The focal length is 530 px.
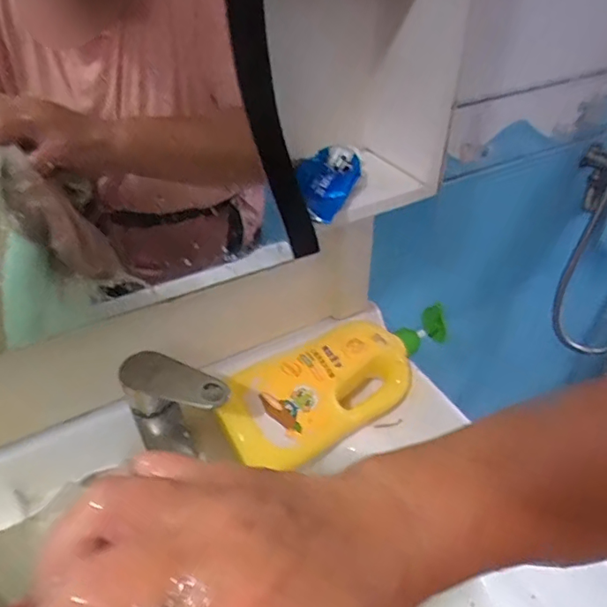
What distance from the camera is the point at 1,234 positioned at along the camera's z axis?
0.43 m

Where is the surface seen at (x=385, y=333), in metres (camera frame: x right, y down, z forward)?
(0.096, 0.035, 0.610)

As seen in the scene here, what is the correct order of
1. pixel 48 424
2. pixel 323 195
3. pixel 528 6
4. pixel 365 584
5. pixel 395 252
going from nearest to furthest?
pixel 365 584 → pixel 323 195 → pixel 48 424 → pixel 528 6 → pixel 395 252

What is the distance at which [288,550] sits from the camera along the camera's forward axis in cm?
16.5

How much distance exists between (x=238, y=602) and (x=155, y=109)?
0.65 meters

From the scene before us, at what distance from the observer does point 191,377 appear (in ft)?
1.49

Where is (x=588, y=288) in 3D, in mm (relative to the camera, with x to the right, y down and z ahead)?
(598, -31, 1103)

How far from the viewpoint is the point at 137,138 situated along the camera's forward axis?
49.0 centimetres

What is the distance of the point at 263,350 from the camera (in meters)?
0.61

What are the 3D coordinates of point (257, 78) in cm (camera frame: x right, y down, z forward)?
(-2.8, -13.6, 31.7)

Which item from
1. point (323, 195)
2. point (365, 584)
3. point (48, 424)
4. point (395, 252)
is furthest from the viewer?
point (395, 252)

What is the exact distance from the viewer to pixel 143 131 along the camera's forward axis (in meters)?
0.49

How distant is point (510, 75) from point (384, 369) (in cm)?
55.6

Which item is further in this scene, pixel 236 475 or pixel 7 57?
pixel 7 57

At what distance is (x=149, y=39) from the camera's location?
2.104ft

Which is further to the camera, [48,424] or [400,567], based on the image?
[48,424]

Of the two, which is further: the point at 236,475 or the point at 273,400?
the point at 273,400

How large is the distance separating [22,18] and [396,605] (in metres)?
0.75

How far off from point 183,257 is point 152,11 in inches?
17.18

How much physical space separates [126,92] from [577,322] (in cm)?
103.8

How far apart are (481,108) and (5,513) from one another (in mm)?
688

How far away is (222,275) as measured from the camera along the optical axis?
752 millimetres

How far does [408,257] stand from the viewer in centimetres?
81.2
